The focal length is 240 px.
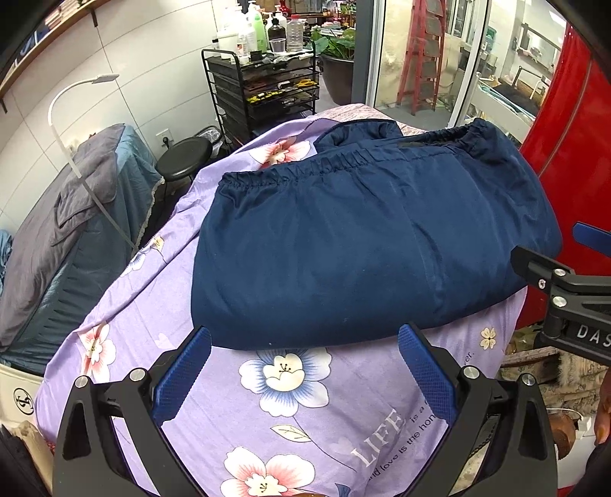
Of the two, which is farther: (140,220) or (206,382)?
(140,220)

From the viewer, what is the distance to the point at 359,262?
0.791 ft

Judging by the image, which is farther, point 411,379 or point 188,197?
point 188,197

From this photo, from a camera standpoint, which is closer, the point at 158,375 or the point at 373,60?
the point at 158,375

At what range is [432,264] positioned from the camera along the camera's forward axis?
0.24m

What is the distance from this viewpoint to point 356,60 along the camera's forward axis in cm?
145.4

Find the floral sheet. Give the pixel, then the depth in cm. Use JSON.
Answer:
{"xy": [290, 405], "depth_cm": 31.3}

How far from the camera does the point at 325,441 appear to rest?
27.9 cm

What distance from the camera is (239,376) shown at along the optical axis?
13.42 inches

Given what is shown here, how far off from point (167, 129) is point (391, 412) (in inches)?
66.13

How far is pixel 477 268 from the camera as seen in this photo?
0.23 m

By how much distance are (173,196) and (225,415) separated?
1.51 metres

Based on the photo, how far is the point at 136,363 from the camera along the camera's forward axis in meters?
0.34

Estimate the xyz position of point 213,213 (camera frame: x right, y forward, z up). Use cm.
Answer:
(-13.8, 32.8, 6.5)

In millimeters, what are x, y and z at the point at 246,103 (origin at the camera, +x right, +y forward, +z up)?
(-237, 768, 611)

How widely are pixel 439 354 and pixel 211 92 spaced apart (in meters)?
1.46

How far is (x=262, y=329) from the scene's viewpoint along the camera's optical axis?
0.26m

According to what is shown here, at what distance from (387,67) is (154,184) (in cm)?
202.6
